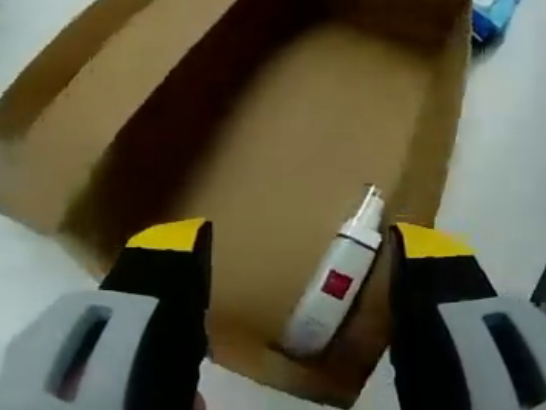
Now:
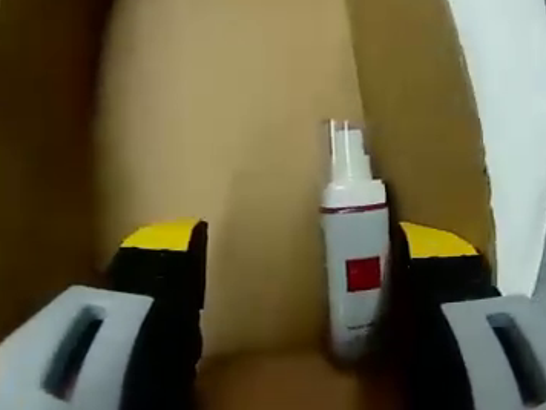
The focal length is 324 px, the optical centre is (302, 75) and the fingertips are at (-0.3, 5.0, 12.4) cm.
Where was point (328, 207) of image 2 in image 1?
[341, 233]
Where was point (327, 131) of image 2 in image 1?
[366, 191]
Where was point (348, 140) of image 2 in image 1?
[374, 203]
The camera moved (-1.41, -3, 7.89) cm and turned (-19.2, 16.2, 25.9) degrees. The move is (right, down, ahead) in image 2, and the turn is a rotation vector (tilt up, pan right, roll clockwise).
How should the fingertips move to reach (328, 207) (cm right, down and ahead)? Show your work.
Same point in image 1: (341, 233)
Lens distortion: significant, but it mostly cancels in the depth
Corrected for the turn = (341, 233) rotated by (19.2, -16.2, -25.9) degrees = (287, 106)
Shift in y = 106 - 207 = -101 px
Pixels from centre = 106 - 75 = 31 px
Depth = (focal length × move down - pixels from centre × move ahead) / shift = (324 × (-3) - 31 × 7.89) / (-101) = (-972 - 244.59) / (-101) = -1216.59 / (-101) = 12.0 cm
Right of the camera ≈ 1.0 cm
Down from the camera ≈ 5.2 cm
From the fingertips = (right, down, depth) - fingertips = (1.0, 5.2, 12.0) - (-0.3, 5.0, 12.4) = (1.3, 0.2, -0.4) cm
Between the fingers? yes
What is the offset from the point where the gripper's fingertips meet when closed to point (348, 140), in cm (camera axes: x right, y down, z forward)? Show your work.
Same point in image 1: (374, 203)
Lens distortion: too large to triangulate
Estimated depth ≈ 14.1 cm
Right of the camera = (x - centre x) × depth / focal length = (348 - 302) × 14.1 / 324 = 2.0 cm
Down from the camera = (y - centre y) × depth / focal length = (140 - 75) × 14.1 / 324 = 2.8 cm
From the fingertips = (right, down, depth) - fingertips = (2.0, 2.8, 14.1) - (-0.3, 5.0, 12.4) = (2.3, -2.2, 1.7) cm
Between the fingers? no
